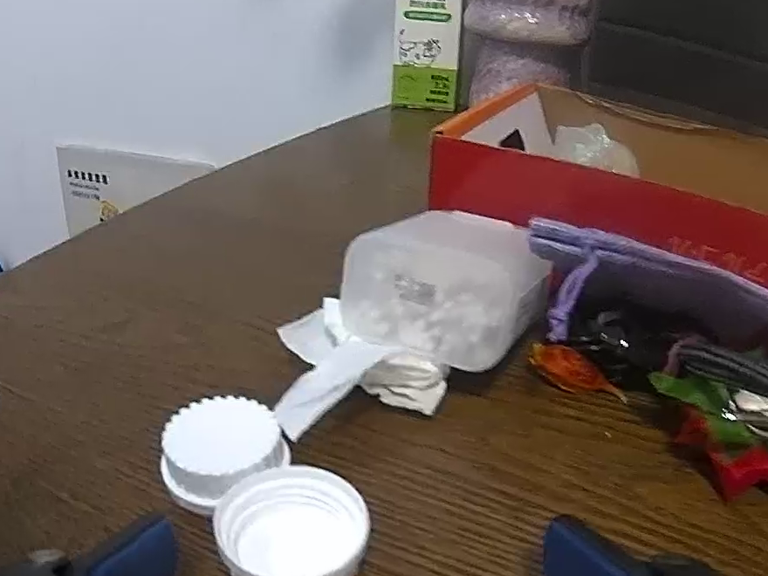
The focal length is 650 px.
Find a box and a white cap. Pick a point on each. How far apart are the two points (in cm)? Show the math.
Box: pixel (509, 173), depth ≈ 28.4 cm
White cap: pixel (291, 528), depth ≈ 16.5 cm
Difference across the image ≈ 15.7 cm
Depth difference = 28.4 - 16.5 = 11.9 cm
Distance = √(difference across the image² + depth difference²) = √(15.7² + 11.9²) = 19.7 cm
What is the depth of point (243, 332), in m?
0.282
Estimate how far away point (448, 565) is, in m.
0.180
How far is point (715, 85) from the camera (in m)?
0.510
